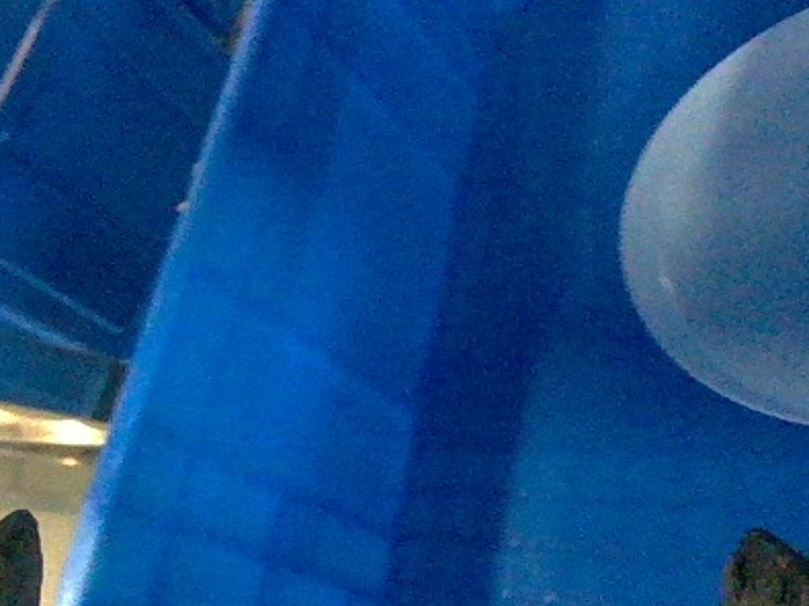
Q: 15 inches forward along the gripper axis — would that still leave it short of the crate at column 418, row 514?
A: no
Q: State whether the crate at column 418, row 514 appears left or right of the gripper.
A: right
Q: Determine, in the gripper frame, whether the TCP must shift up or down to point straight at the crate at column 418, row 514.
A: down
